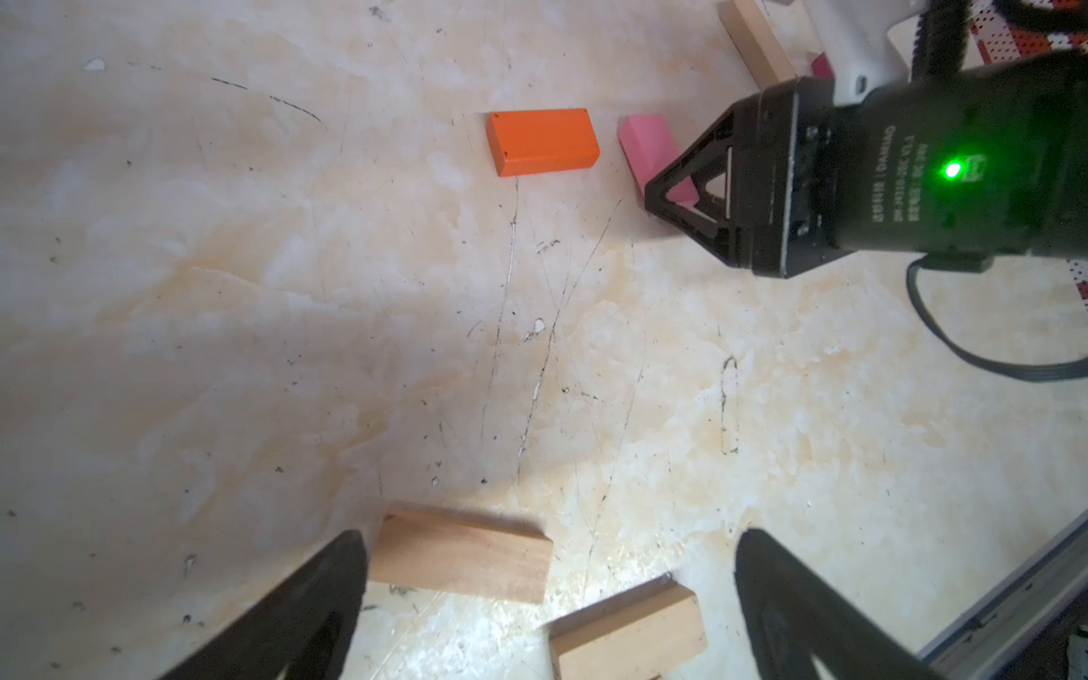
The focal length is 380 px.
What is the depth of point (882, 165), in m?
0.127
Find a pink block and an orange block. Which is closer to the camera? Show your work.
Pink block: at (647, 143), depth: about 23.6 cm
Orange block: at (538, 140), depth: about 21.2 cm
Compare the depths: 21.2 < 23.6
Closer to the camera: orange block
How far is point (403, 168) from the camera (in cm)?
20.0
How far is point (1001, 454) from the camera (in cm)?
31.3
